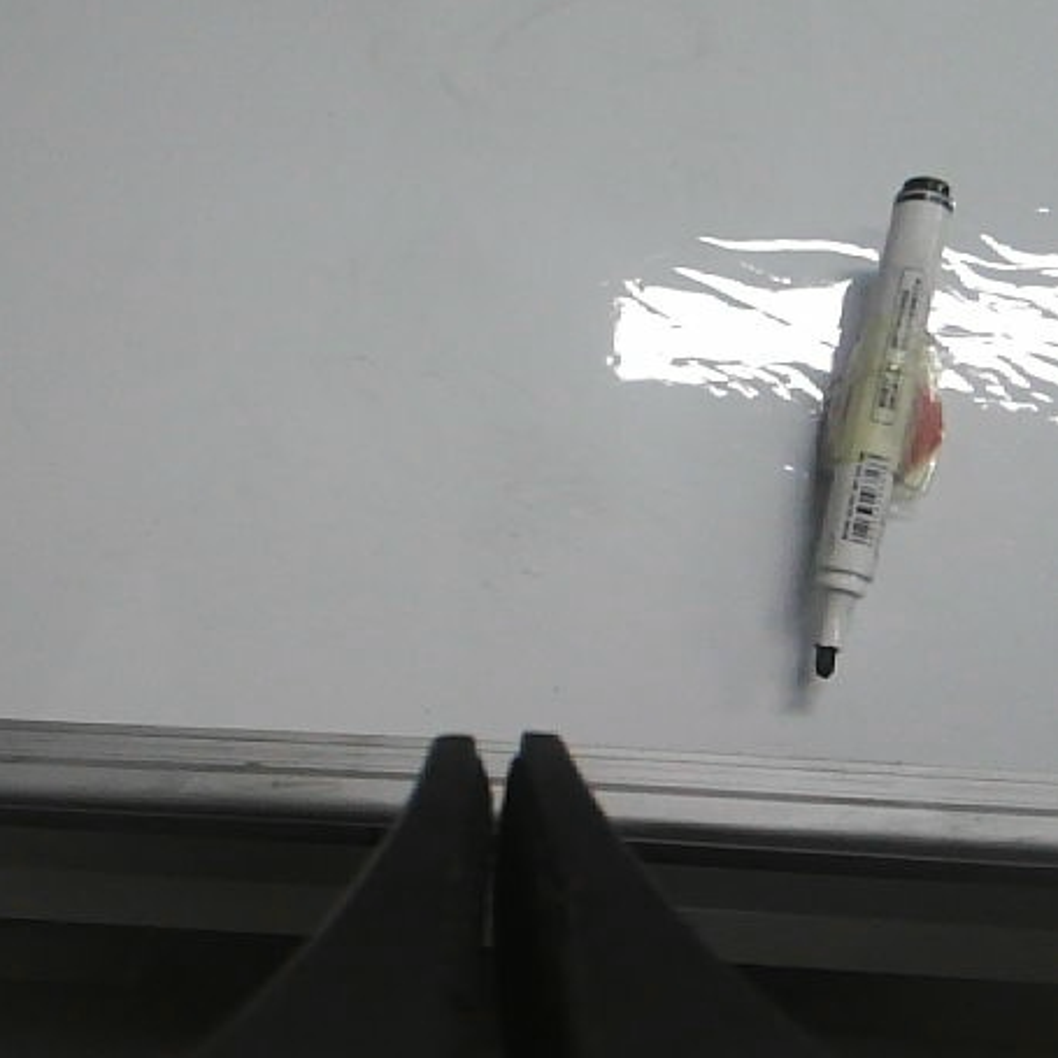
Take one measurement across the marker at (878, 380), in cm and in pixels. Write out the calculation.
Real size ≈ 13.3 cm
Opposite edges: (828, 676), (912, 181)
Size in the image = √((912 - 828)² + (676 - 181)²) = 502 px
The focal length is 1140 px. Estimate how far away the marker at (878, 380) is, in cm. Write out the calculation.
Distance = focal length · real size / size in the image = 1140 · 13.3 / 502 = 30.2 cm
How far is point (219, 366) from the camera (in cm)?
32.2
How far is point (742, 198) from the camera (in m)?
0.339
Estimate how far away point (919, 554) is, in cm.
30.5
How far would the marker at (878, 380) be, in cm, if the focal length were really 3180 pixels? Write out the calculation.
Distance = focal length · real size / size in the image = 3180 · 13.3 / 502 = 84.3 cm
